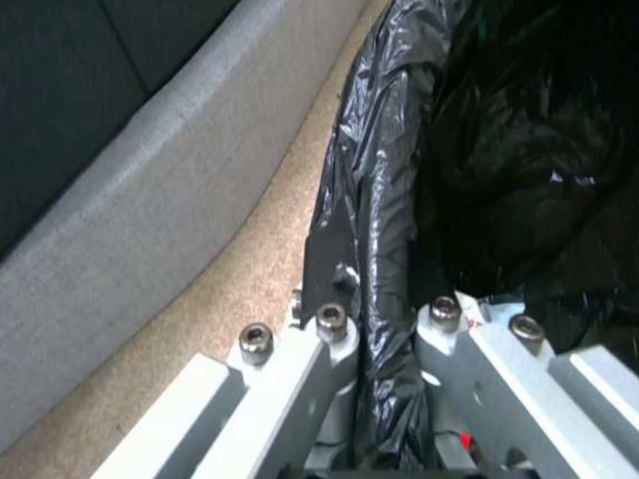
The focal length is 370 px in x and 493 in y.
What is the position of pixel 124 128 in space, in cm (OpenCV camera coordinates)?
(-18.6, -7.9, 34.3)

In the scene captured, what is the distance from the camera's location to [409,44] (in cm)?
14.2

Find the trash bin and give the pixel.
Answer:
(382,182)

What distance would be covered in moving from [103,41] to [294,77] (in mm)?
264

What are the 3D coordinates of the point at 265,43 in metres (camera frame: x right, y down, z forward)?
(-0.063, -0.174, 0.428)

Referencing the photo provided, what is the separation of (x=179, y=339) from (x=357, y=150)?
0.390 metres

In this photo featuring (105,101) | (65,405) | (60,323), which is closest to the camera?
(105,101)

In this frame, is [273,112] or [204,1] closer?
[204,1]

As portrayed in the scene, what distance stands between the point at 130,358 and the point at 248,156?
24.5 centimetres

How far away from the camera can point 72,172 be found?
1.029 ft

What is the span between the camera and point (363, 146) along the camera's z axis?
0.138m

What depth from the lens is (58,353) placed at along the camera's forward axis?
391mm

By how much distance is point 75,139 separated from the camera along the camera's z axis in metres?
0.305

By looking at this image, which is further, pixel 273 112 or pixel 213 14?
pixel 273 112

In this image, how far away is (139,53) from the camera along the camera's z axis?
330 millimetres

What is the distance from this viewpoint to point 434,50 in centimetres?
14.3

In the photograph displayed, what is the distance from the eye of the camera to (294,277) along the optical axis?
47.4 cm

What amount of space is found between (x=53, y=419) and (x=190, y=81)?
1.167 feet
